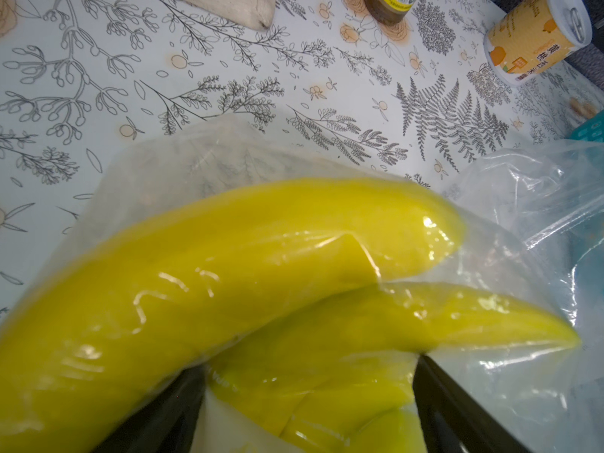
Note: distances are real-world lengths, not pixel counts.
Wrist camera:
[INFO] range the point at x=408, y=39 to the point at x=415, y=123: 87 mm
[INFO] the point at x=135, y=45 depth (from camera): 155 mm
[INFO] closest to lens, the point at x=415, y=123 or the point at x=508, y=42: the point at x=415, y=123
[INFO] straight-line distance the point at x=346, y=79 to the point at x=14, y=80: 206 mm
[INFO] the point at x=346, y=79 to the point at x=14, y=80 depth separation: 80 mm
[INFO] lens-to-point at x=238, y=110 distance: 172 mm
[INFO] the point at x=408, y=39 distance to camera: 249 mm
